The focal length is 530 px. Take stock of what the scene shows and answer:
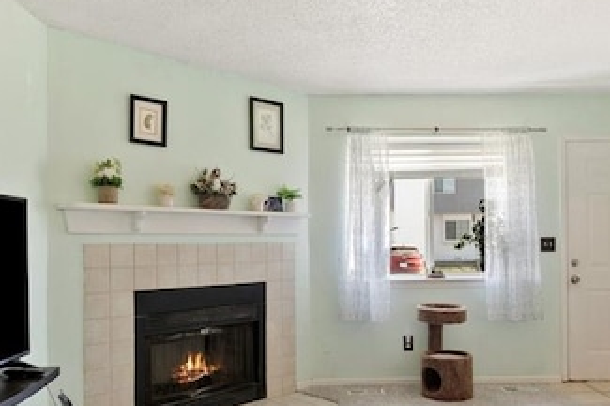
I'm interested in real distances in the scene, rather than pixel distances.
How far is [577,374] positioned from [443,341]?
3.70 feet

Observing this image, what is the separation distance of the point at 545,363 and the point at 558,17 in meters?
2.72

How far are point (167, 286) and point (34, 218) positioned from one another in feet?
2.99

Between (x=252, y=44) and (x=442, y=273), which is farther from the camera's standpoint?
(x=442, y=273)

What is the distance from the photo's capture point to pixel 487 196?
4237mm

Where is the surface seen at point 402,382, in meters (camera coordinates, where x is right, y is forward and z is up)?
(0.80, 4.19, -1.47)

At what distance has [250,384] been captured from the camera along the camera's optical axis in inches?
152

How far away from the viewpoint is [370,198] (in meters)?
4.22

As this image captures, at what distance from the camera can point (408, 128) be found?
4381mm

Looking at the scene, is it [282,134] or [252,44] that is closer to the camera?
[252,44]

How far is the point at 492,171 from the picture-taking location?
13.9 ft

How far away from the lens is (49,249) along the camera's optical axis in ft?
10.0

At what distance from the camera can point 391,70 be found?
12.4 ft

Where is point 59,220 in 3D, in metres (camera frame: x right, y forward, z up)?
(-1.38, 3.10, -0.11)

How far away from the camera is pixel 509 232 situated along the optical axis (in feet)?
13.6

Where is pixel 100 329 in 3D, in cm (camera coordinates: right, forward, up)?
(-120, 319, -76)

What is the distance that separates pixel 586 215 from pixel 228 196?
2903mm

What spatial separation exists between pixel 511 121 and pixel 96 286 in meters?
3.36

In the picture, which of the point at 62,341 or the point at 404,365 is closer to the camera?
the point at 62,341

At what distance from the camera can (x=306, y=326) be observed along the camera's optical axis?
4208 millimetres

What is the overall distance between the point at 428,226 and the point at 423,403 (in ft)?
5.10
